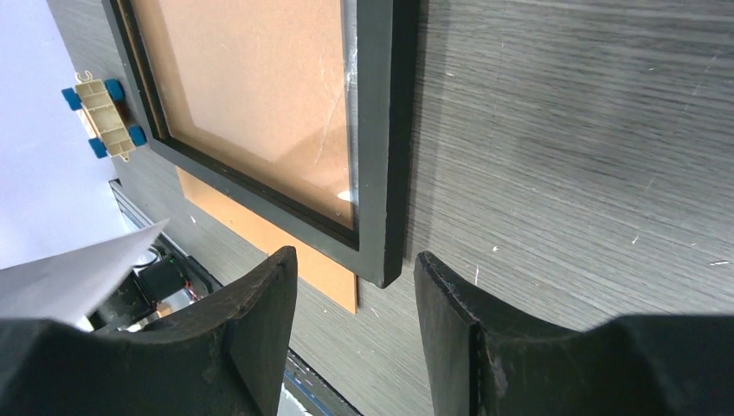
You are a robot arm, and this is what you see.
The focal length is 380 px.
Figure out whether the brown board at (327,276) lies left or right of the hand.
left
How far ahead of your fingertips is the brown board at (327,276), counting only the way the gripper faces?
8.2 centimeters
